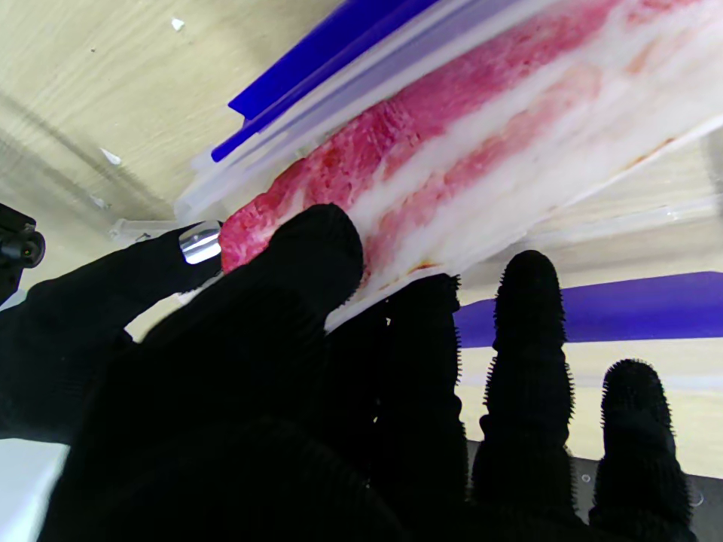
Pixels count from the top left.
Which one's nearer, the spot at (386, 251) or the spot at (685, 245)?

That would be the spot at (386, 251).

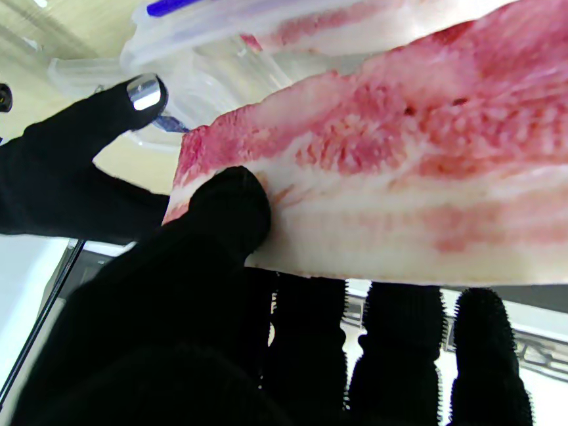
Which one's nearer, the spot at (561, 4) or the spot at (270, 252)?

That would be the spot at (561, 4).

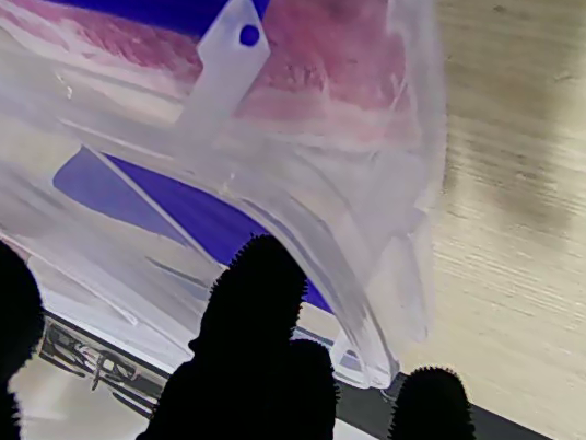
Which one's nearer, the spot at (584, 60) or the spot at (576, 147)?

That would be the spot at (584, 60).

